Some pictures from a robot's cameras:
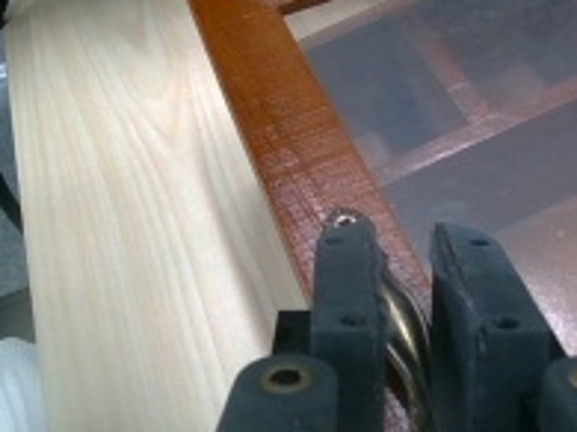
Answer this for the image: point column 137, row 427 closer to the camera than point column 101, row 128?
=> Yes.
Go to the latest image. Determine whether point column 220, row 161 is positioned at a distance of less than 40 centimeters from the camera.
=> Yes.
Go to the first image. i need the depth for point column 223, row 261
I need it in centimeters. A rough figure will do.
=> 24 centimeters.
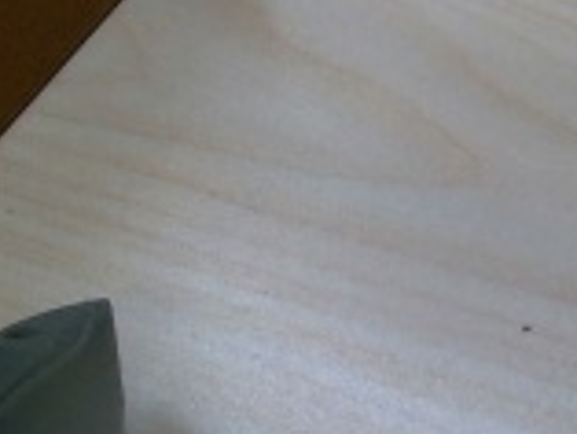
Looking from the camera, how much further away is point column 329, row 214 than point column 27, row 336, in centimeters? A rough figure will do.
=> 4 centimeters.
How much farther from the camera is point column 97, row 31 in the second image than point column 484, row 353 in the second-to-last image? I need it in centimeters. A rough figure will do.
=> 7 centimeters.
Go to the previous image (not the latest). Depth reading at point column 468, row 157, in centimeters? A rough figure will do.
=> 19 centimeters.
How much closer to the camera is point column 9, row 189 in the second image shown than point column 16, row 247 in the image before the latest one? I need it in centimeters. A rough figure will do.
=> 111 centimeters.
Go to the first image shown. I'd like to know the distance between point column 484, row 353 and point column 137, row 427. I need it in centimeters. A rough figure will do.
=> 16 centimeters.
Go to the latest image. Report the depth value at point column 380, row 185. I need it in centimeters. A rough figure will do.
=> 12 centimeters.
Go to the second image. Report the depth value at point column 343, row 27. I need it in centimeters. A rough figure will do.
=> 14 centimeters.
